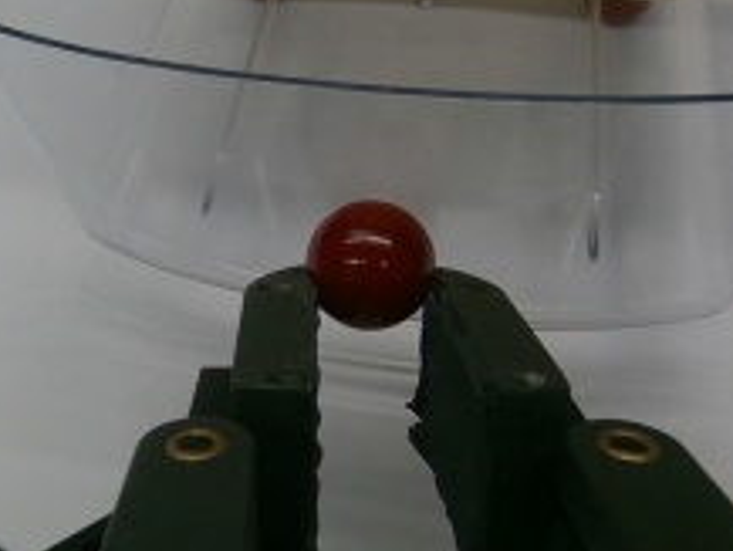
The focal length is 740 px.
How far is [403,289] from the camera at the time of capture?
10.0 centimetres

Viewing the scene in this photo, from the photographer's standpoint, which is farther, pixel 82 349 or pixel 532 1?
pixel 532 1

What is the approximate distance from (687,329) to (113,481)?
0.380 ft

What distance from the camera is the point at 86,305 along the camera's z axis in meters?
0.157

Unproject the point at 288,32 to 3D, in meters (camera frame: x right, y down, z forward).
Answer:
(-0.022, -0.067, 0.201)

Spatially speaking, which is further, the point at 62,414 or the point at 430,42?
the point at 430,42

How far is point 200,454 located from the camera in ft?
0.216

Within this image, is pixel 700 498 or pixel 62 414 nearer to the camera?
pixel 700 498

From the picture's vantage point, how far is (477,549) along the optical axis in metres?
0.078

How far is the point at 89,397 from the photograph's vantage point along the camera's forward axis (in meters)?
0.145

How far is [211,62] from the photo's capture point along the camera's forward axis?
0.197 m

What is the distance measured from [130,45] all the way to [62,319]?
85 mm

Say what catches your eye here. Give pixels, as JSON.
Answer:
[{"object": "clear drawer wall", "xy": [103, 65]}]

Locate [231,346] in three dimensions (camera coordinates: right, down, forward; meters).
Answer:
(-0.028, 0.015, 0.150)

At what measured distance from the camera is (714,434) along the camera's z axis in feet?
0.454

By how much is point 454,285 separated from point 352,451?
0.053m

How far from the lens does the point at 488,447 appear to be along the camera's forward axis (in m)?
0.074

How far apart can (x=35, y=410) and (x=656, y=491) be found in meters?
0.122
